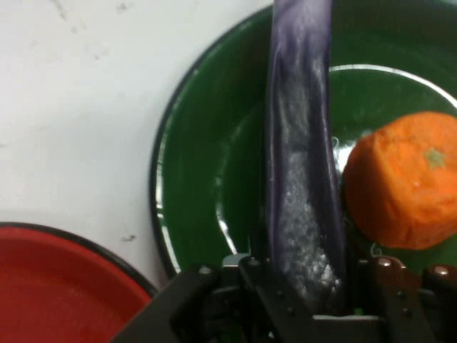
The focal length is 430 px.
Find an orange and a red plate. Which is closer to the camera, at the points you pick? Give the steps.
Orange: pixel (403, 179), depth ≈ 19.6 cm
Red plate: pixel (58, 286), depth ≈ 23.1 cm
Compare the depths: 19.6 < 23.1
Answer: orange
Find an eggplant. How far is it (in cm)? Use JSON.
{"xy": [303, 179], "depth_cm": 17.3}
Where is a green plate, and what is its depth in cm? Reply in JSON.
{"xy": [193, 194], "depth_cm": 25.0}
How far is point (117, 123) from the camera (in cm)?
28.6
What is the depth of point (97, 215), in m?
0.266
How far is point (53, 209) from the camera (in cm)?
27.1
